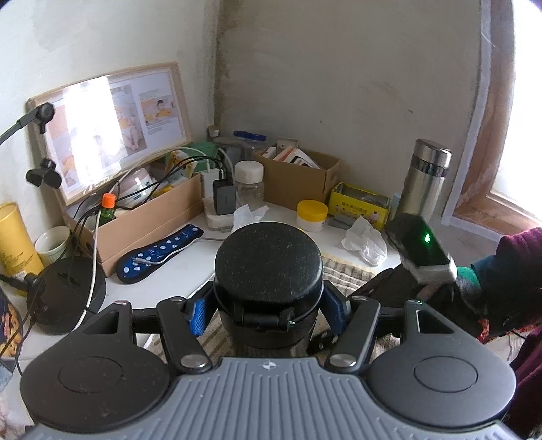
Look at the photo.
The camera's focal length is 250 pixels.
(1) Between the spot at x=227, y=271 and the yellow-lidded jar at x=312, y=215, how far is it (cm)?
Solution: The Euclidean distance from the yellow-lidded jar at x=312, y=215 to the spot at x=227, y=271 measures 42.9 centimeters.
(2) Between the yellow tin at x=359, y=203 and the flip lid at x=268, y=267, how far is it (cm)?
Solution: The Euclidean distance from the flip lid at x=268, y=267 to the yellow tin at x=359, y=203 measures 47.6 centimeters.
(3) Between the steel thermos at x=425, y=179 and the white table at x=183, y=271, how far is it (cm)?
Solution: The Euclidean distance from the white table at x=183, y=271 to the steel thermos at x=425, y=179 measures 46.8 centimeters.
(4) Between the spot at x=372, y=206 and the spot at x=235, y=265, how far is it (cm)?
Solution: The Euclidean distance from the spot at x=235, y=265 to the spot at x=372, y=206 measures 48.3 centimeters.
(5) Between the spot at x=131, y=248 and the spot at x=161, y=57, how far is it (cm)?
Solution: The Euclidean distance from the spot at x=161, y=57 to the spot at x=131, y=248 measures 46.3 centimeters.
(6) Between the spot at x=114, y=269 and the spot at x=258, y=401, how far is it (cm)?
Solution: The Euclidean distance from the spot at x=258, y=401 to the spot at x=114, y=269 measures 42.7 centimeters.
